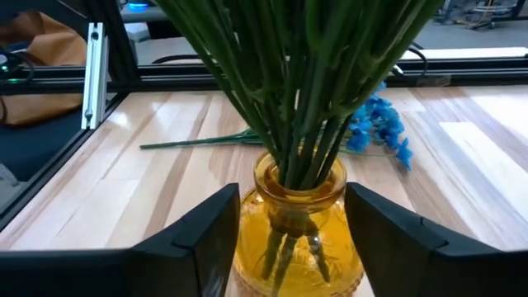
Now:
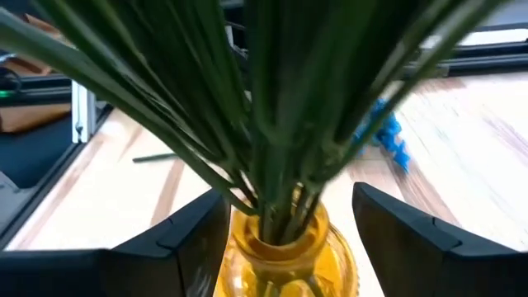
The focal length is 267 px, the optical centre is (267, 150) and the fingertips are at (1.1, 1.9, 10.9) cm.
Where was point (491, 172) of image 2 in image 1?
[491, 171]
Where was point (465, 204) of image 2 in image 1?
[466, 199]
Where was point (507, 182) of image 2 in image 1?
[506, 182]
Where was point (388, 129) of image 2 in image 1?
[392, 129]
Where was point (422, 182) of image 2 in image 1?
[424, 178]
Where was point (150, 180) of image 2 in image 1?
[156, 166]
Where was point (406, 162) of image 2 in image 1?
[408, 158]
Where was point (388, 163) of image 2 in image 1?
[390, 160]
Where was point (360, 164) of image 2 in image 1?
[363, 159]
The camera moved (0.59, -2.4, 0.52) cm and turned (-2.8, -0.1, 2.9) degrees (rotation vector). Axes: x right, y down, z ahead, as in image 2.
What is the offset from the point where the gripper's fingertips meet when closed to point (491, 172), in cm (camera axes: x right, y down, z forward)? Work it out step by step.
Same point in image 1: (491, 171)
Lens distortion: small
Without the rotation = (491, 171) rotated by (2.8, 0.1, -2.9) degrees = (492, 147)
Shift in y = 147 − 172 = -25 px
Pixels from centre = 147 − 150 = -3 px
Depth = (focal length × move down − pixels from centre × move ahead) / shift = (267 × (-2.4) − (-3) × 0.52) / (-25) = (-640.8 − (-1.56)) / (-25) = -639.24 / (-25) = 25.6 cm
Right of the camera ≈ 21.7 cm
Down from the camera ≈ 2.0 cm
Offset = (right, down, depth) − fingertips = (21.7, 2.0, 25.6) − (1.1, 1.9, 10.9) = (20.6, 0.1, 14.7) cm
Would the fingertips close on that exact spot? no
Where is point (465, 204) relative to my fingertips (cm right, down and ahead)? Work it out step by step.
Same point in image 1: (466, 199)
Lens distortion: small
Without the rotation = (466, 199) rotated by (2.8, 0.1, -2.9) degrees = (467, 176)
Shift in y = 176 − 204 = -28 px
Pixels from centre = 176 − 150 = 26 px
Depth = (focal length × move down − pixels from centre × move ahead) / shift = (267 × (-2.4) − 26 × 0.52) / (-28) = (-640.8 − 13.52) / (-28) = -654.32 / (-28) = 23.4 cm
Right of the camera ≈ 17.6 cm
Down from the camera ≈ 4.7 cm
Offset = (right, down, depth) − fingertips = (17.6, 4.7, 23.4) − (1.1, 1.9, 10.9) = (16.5, 2.8, 12.5) cm
Would the fingertips close on that exact spot? no
